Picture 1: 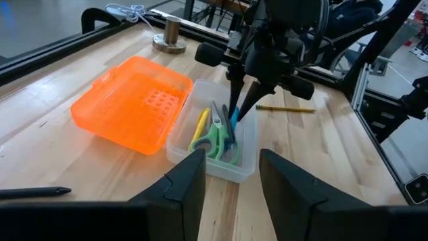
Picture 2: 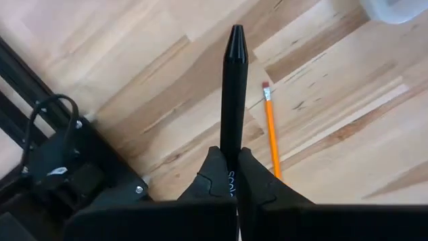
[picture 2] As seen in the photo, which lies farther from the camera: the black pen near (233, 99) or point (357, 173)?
Point (357, 173).
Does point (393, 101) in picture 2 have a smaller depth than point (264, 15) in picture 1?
Yes.
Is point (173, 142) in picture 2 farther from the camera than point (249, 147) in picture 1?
No.
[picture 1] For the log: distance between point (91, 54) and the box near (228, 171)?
~16.4in.
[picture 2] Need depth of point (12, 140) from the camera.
~10.9in.
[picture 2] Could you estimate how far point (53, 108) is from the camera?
~10.2in.
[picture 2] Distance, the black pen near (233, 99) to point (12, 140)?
~12.9in.
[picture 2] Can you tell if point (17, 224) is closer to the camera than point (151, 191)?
Yes.
